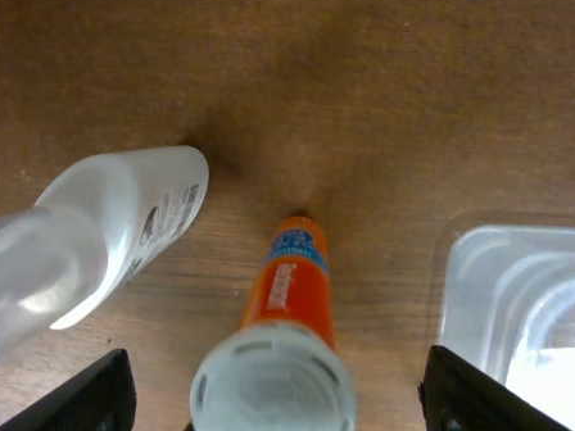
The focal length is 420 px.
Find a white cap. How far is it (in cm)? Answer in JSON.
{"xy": [274, 389], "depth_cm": 8.3}
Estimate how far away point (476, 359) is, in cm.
22.0
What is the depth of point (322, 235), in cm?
20.7
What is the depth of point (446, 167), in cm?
20.2
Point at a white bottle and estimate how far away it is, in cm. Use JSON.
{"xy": [0, 278], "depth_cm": 8.5}
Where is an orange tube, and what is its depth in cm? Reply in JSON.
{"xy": [290, 294], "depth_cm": 11.4}
